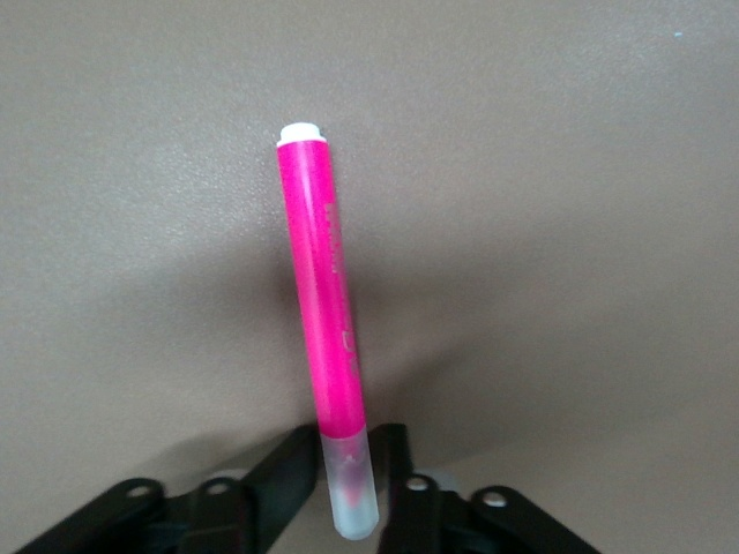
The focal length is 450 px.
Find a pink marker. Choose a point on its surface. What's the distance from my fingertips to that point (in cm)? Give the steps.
Where the fingertips would meet: pixel (345, 451), depth ≈ 16.4 cm
Pink marker: pixel (304, 158), depth ≈ 12.1 cm
Ahead = object depth - fingertip depth = 12.1 - 16.4 = -4.3 cm
Right of the fingertips ≈ -0.8 cm
Down from the fingertips ≈ -9.6 cm
Distance = √(ahead² + right² + down²) = √((-4.3)² + (-0.8)² + (-9.6)²) = 10.5 cm
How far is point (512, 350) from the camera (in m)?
0.15
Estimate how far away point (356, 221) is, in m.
0.14
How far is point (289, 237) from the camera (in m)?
0.14
